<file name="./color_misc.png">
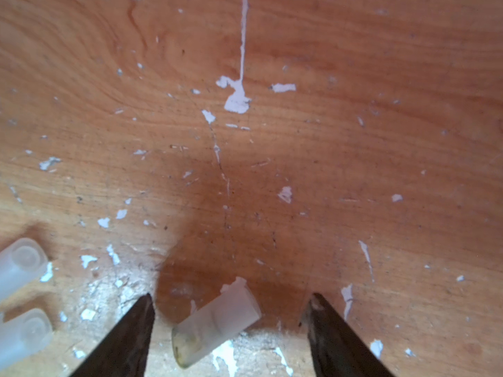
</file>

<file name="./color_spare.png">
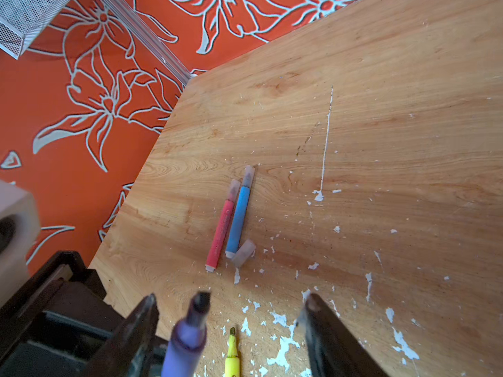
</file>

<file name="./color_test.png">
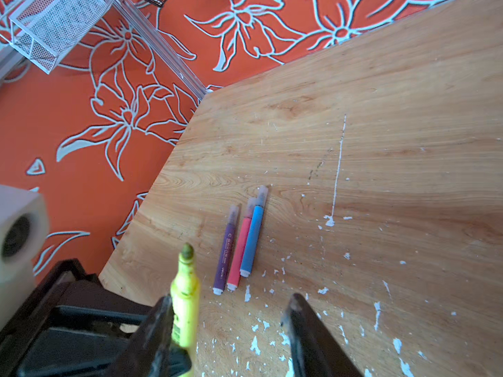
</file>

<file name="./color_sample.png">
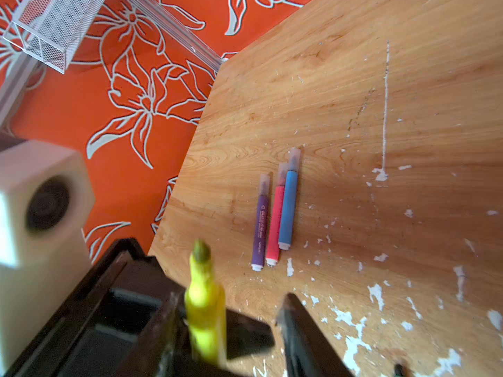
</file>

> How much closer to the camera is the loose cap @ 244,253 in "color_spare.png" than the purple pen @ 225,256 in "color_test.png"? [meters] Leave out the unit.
0.053
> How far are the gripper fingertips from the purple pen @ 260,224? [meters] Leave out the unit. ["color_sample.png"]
0.246
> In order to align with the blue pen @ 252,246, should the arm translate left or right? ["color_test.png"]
right
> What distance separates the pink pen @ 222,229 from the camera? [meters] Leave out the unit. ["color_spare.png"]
0.349
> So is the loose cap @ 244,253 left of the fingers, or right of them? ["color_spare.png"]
right
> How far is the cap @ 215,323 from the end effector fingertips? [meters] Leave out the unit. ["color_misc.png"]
0.017
